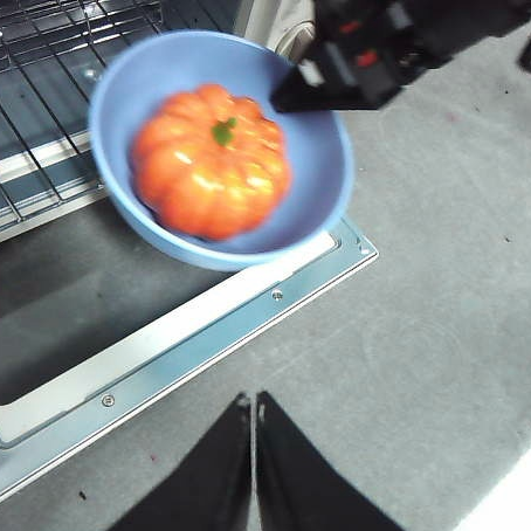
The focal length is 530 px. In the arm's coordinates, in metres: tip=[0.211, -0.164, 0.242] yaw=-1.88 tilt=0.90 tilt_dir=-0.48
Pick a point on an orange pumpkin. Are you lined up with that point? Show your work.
Orange pumpkin: pixel (209, 158)
Where the gripper would land if lowered straight down: (181, 518)
Error right in the picture ≈ -0.004 m
Error up in the picture ≈ 0.164 m
Picture right, in the arm's axes = (cos(yaw), sin(yaw)) = (cos(-1.88), sin(-1.88)) = (-0.304, -0.953)
Picture up, in the arm's axes = (-sin(yaw), cos(yaw)) = (0.953, -0.304)
Move = error right * picture right + error up * picture up = -0.004 * (-0.304, -0.953) + 0.164 * (0.953, -0.304) = (0.158, -0.046) m
Target = tip + move = (0.211, -0.164) + (0.158, -0.046) = (0.369, -0.210) m
Distance to move = sqrt(0.158^2 + (-0.046)^2) = 0.165 m
Lined up (within 0.02 m)? 0.165 >= 0.02, so no
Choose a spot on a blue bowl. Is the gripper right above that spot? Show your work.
Blue bowl: pixel (151, 83)
Where the gripper would land if lowered straight down: (181, 518)
Error right in the picture ≈ -0.039 m
Error up in the picture ≈ 0.217 m
Picture right, in the arm's axes = (cos(yaw), sin(yaw)) = (cos(-1.88), sin(-1.88)) = (-0.304, -0.953)
Picture up, in the arm's axes = (-sin(yaw), cos(yaw)) = (0.953, -0.304)
Move = error right * picture right + error up * picture up = -0.039 * (-0.304, -0.953) + 0.217 * (0.953, -0.304) = (0.219, -0.029) m
Target = tip + move = (0.211, -0.164) + (0.219, -0.029) = (0.430, -0.193) m
Distance to move = sqrt(0.219^2 + (-0.029)^2) = 0.221 m
Lined up (within 0.02 m)? 0.221 >= 0.02, so no
